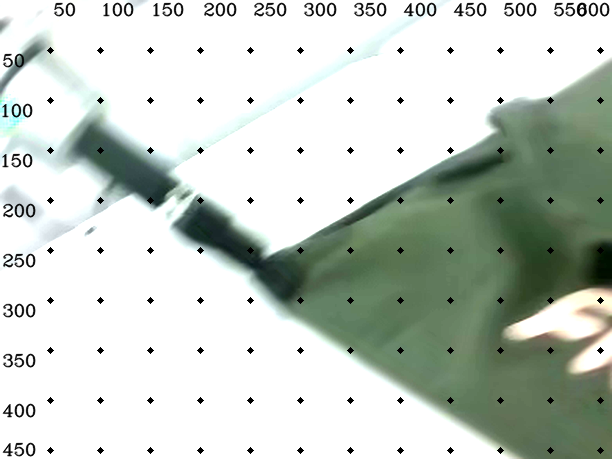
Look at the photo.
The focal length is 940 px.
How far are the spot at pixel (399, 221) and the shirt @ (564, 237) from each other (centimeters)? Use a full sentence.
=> The segment joining the spot at pixel (399, 221) and the shirt @ (564, 237) has a length of 10.5 cm.
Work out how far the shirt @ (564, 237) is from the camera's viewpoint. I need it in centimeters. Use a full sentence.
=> The camera sees the shirt @ (564, 237) at a depth of 47.9 cm.
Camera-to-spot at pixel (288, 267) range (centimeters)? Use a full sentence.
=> The distance between the camera and the spot at pixel (288, 267) comes out to 55.8 cm.
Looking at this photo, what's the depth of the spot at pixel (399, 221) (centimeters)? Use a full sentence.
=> Measured from the camera, the spot at pixel (399, 221) is 55.5 cm away.
